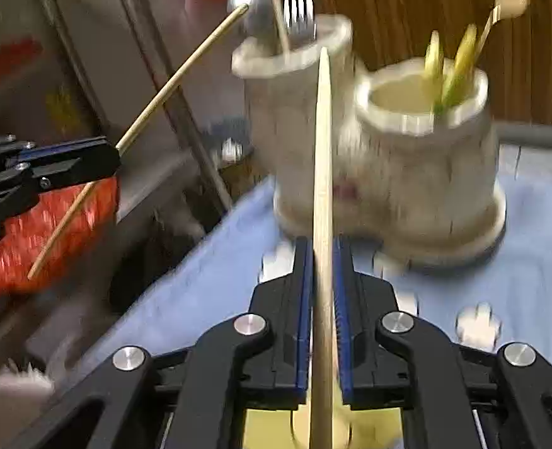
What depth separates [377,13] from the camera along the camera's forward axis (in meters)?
0.950

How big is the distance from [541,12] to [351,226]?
2.819 feet

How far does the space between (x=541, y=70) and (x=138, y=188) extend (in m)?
0.983

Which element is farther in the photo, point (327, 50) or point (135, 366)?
point (327, 50)

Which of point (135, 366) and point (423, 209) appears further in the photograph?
point (423, 209)

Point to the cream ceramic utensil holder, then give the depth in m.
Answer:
(386,151), 0.208 m

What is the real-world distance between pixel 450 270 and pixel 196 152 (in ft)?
1.466

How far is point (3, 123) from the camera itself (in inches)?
20.29

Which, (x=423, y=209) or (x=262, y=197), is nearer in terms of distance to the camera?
(x=423, y=209)

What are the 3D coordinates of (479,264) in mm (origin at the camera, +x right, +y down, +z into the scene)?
(139, 32, 242)

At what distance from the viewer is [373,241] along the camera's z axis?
0.949ft

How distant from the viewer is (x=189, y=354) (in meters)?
0.077

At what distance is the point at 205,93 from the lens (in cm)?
102.3

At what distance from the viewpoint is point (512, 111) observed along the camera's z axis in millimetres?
921

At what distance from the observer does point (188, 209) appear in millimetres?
912

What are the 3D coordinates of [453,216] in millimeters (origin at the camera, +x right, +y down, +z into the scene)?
(106, -2, 217)

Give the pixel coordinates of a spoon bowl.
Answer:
[251,2]

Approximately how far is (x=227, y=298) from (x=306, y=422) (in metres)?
0.120

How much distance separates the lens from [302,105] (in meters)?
0.221
